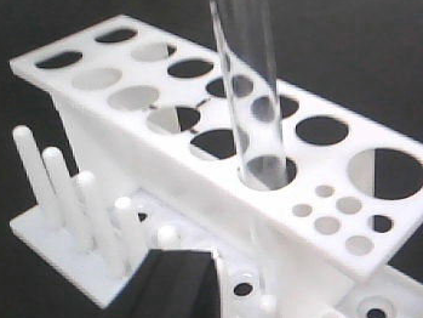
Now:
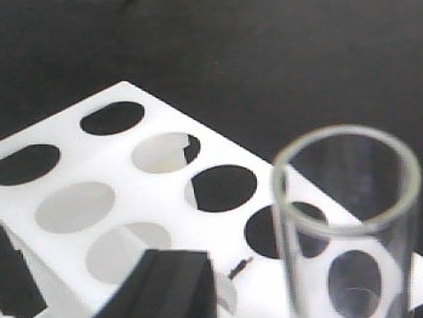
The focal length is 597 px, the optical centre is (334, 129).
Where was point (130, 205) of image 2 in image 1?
[132, 77]
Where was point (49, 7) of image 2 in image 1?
out of view
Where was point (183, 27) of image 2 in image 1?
[160, 6]
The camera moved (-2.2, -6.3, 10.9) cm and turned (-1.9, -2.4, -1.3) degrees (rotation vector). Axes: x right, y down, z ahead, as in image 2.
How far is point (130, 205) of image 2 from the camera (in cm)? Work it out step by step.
Same point in image 1: (132, 77)
Lens distortion: small
With the camera's turn undone = (132, 77) rotated by (1.9, 2.4, 1.3) degrees = (160, 54)
Parallax in y = 54 - 205 = -151 px
Pixels from centre = 54 - 129 = -75 px
Depth = (focal length · move down - pixels from centre · move ahead) / parallax = (597 · (-6.3) - (-75) · 10.9) / (-151) = (-3761.1 - (-817.5)) / (-151) = -2943.6 / (-151) = 19.5 cm
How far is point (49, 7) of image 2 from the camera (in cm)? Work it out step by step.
Same point in image 1: out of view, so can't triangulate
Estimated depth ≈ 52.6 cm
